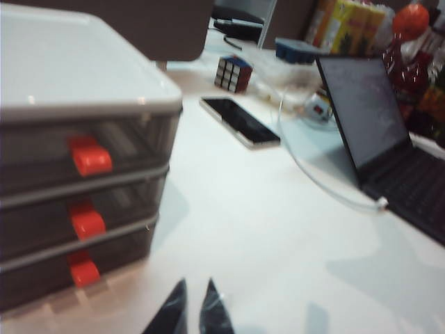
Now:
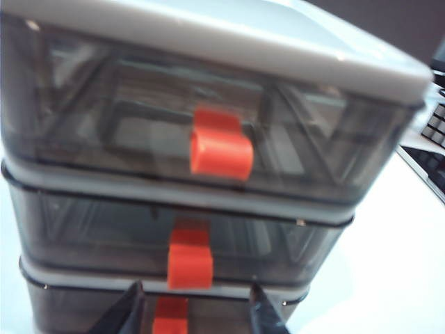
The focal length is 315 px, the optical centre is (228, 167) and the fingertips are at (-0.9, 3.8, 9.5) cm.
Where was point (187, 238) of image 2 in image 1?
[80, 211]
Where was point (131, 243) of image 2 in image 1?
[46, 227]
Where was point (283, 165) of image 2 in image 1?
[126, 152]
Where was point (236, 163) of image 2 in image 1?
[104, 163]
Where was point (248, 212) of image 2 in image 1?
[113, 185]
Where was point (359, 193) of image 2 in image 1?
[168, 154]
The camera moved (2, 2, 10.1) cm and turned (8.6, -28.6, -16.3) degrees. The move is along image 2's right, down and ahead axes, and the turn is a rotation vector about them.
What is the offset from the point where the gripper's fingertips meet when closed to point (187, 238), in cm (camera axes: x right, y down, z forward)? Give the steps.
In image 1: (80, 211)
Lens distortion: too large to triangulate
Depth ≈ 12.5 cm
Right of the camera = (x - centre x) · depth / focal length = (187 - 228) · 12.5 / 315 = -1.6 cm
Down from the camera = (y - centre y) · depth / focal length = (238 - 167) · 12.5 / 315 = 2.8 cm
Offset = (right, down, depth) - fingertips = (-1.6, 2.8, 12.5) - (-0.9, 3.8, 9.5) = (-0.7, -1.0, 3.0) cm
Between the fingers? no
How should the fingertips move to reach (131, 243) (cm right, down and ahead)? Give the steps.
In image 1: (46, 227)
Lens distortion: small
Without the rotation = (46, 227) rotated by (-8.6, 28.6, 16.3) degrees = (202, 238)
Parallax in x = 202 - 131 = 71 px
Pixels from centre = 202 - 228 = -26 px
Depth = (focal length · move right - pixels from centre · move ahead) / parallax = (315 · 2 - (-26) · 10.1) / 71 = (630 - (-262.6)) / 71 = 892.6 / 71 = 12.6 cm
Right of the camera = (x - centre x) · depth / focal length = (131 - 228) · 12.6 / 315 = -3.9 cm
Down from the camera = (y - centre y) · depth / focal length = (243 - 167) · 12.6 / 315 = 3.0 cm
Offset = (right, down, depth) - fingertips = (-3.9, 3.0, 12.6) - (-0.9, 3.8, 9.5) = (-3.0, -0.8, 3.1) cm
Between the fingers? no
